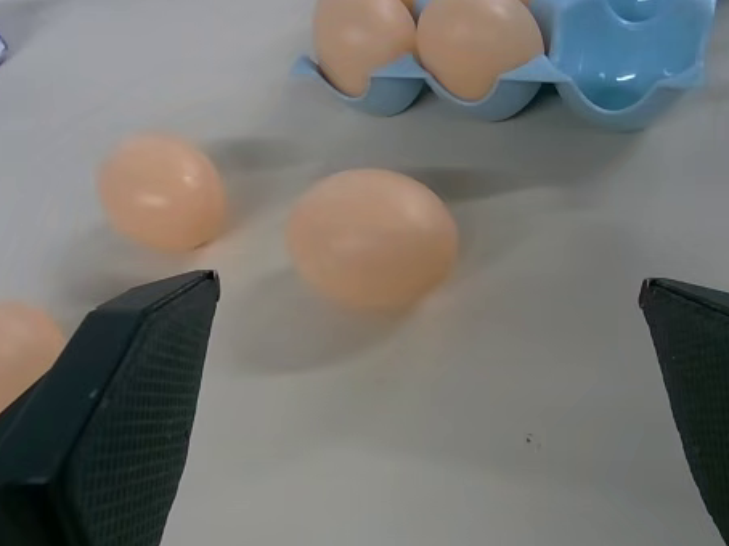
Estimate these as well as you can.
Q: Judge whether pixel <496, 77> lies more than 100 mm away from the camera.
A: Yes
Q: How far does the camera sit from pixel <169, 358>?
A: 8.1 cm
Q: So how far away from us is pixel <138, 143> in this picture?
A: 21.4 cm
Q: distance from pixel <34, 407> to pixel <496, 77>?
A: 17.8 cm
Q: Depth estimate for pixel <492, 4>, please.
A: 20.4 cm
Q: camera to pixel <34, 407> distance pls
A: 6.4 cm
